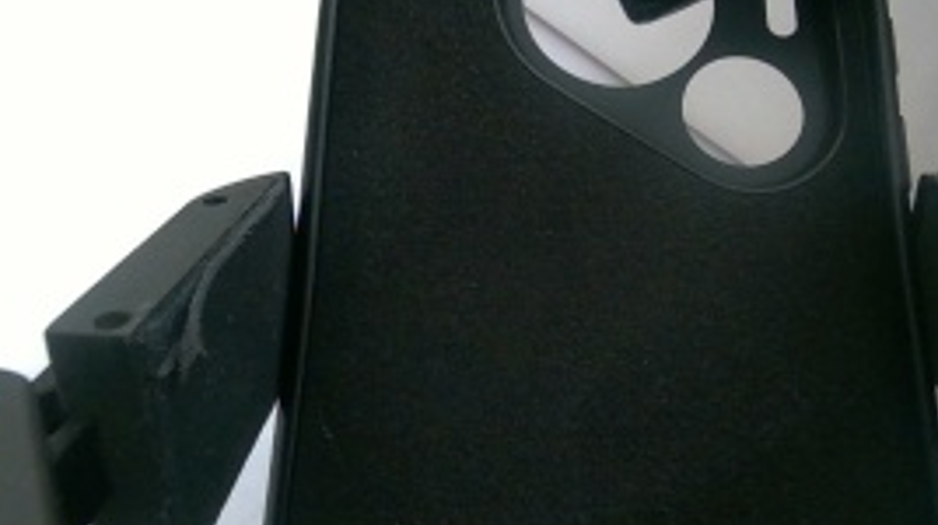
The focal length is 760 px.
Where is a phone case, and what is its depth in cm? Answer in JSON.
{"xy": [610, 428], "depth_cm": 8.3}
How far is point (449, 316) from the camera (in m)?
0.09
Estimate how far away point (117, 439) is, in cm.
6.1
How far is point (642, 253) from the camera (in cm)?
9.1
